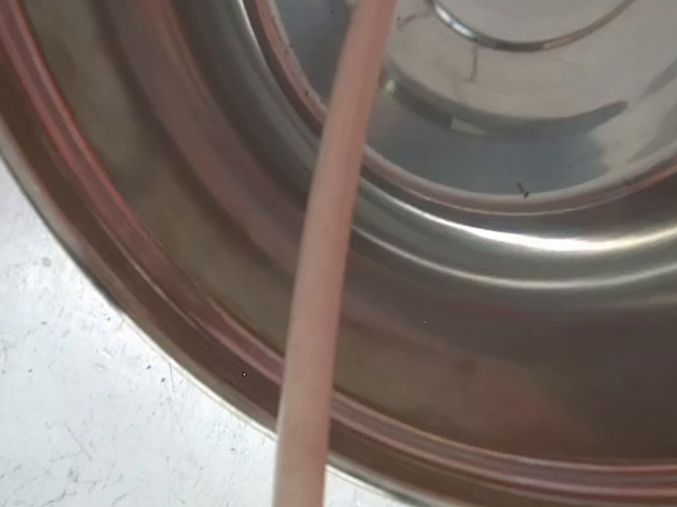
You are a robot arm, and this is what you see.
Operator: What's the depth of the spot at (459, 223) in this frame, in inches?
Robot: approximately 8.9 inches
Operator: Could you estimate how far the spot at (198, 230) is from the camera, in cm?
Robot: approximately 13.9 centimeters
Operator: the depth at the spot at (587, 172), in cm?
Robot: approximately 22.1 centimeters
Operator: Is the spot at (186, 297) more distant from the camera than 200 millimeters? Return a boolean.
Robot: false
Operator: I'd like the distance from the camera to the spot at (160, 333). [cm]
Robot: approximately 11.5 centimeters
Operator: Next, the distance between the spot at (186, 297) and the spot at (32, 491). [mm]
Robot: approximately 212 millimeters
